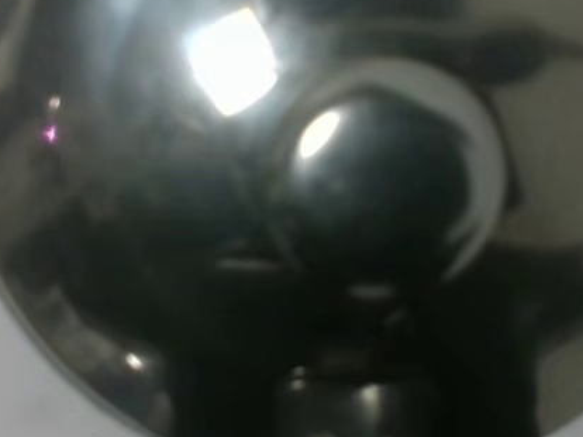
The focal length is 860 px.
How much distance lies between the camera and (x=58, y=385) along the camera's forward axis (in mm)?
294

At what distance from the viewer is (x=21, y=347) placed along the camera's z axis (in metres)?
0.290

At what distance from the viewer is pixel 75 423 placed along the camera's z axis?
29.6 cm

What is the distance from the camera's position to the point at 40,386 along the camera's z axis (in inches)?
11.52

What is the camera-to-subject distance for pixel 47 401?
0.963 feet
